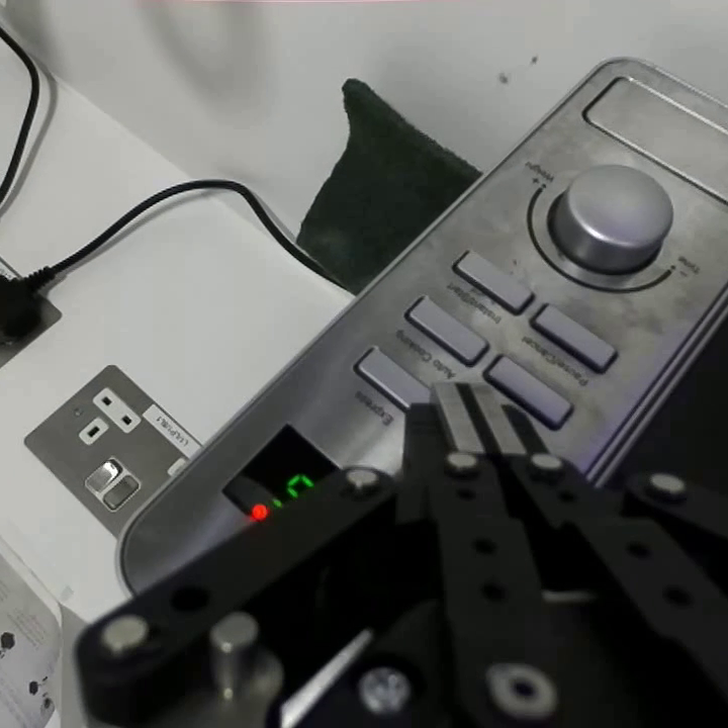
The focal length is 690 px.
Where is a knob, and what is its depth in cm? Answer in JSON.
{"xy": [615, 218], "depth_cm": 19.6}
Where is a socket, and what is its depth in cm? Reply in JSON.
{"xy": [86, 430], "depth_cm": 50.5}
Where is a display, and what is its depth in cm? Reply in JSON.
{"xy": [295, 461], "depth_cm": 17.5}
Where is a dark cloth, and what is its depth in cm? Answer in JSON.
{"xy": [391, 193], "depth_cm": 39.1}
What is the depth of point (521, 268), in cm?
20.1
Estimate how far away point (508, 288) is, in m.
0.196
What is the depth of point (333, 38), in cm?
36.2
